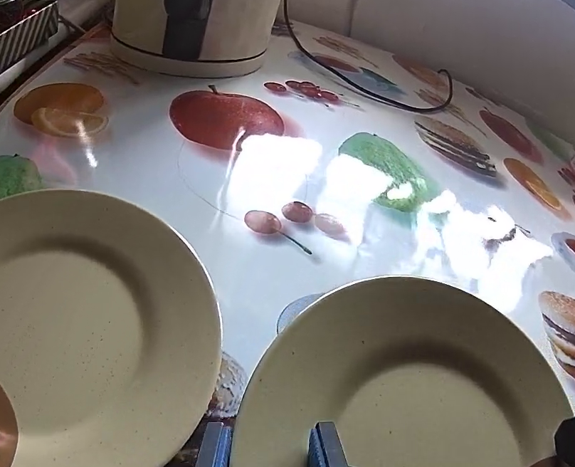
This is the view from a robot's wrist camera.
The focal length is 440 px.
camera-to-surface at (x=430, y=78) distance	52.9 centimeters
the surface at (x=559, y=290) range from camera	30.2 centimeters
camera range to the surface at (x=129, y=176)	24.0 centimeters
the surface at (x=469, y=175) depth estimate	36.9 centimeters
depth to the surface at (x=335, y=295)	14.6 centimeters
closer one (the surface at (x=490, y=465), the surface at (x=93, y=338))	the surface at (x=490, y=465)
